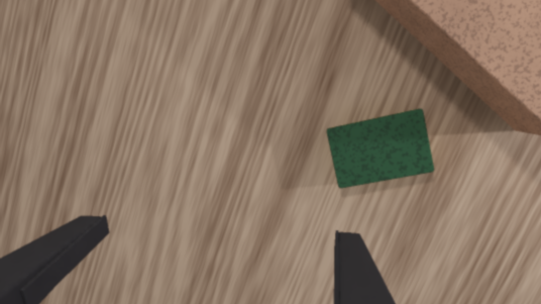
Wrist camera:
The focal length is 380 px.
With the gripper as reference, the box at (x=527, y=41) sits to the right.
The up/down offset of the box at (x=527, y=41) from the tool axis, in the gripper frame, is 3.7 centimeters up.
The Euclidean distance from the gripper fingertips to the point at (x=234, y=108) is 30.2 centimeters.
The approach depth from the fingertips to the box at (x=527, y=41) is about 16.6 centimeters.
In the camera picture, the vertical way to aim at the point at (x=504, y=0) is up.
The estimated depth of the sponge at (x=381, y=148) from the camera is 33.8 centimeters.
